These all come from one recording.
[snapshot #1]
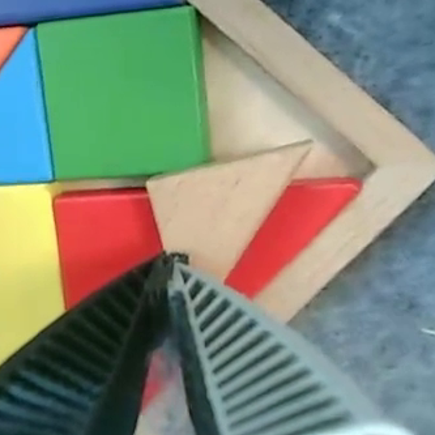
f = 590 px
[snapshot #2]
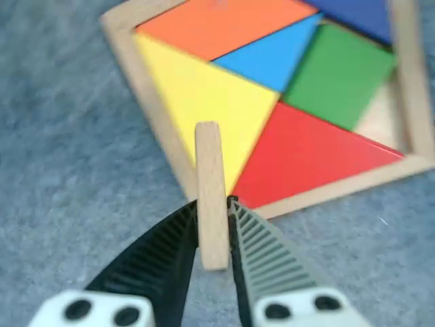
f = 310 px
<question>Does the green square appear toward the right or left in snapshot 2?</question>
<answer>right</answer>
